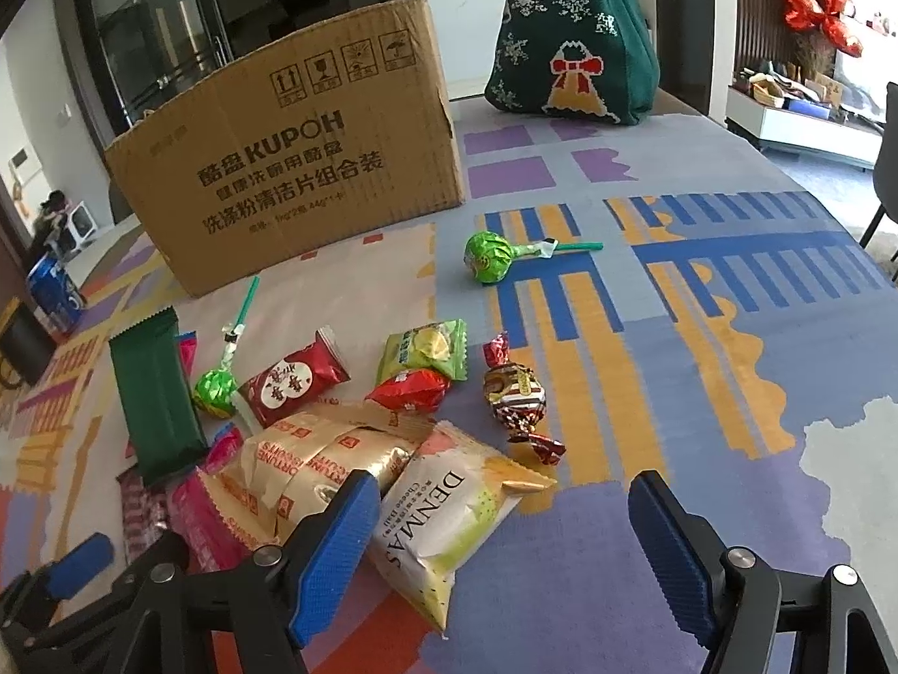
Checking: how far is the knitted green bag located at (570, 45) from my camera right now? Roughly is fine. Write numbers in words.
Twenty-eight centimetres.
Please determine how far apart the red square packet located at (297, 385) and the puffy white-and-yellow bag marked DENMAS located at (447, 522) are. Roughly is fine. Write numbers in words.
Ten centimetres.
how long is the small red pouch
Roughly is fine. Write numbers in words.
Three centimetres.
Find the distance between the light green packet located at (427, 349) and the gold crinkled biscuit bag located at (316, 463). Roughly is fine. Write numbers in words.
Seven centimetres.
